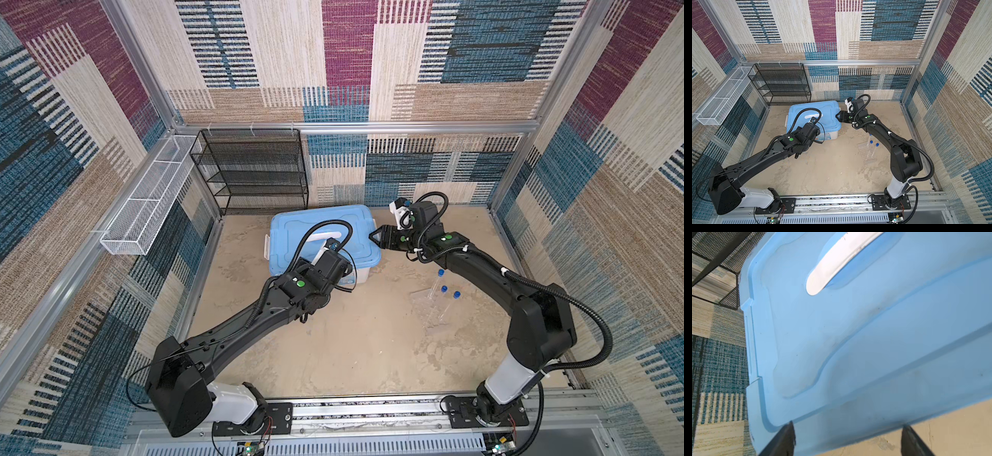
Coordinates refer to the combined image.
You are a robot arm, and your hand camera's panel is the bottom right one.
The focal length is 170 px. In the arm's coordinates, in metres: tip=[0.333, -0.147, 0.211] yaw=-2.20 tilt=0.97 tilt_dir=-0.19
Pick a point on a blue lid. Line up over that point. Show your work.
Blue lid: pixel (931, 320)
Where the gripper would land: (859, 433)
Error right in the image ≈ 0.051 m
Error up in the image ≈ 0.057 m
Image right, in the arm's axes = (cos(yaw), sin(yaw)) = (cos(-2.20), sin(-2.20)) = (-0.589, -0.808)
Image up, in the arm's axes = (-sin(yaw), cos(yaw)) = (0.808, -0.589)
Move = error right × image right + error up × image up = 0.051 × (-0.589, -0.808) + 0.057 × (0.808, -0.589) = (0.016, -0.075) m
Target = tip + move = (0.333, -0.147) + (0.016, -0.075) = (0.349, -0.222) m
Length of the move = √(0.016² + (-0.075)²) = 0.077 m
Lined up before the move (within 0.02 m)? 0.077 ≥ 0.02, so no
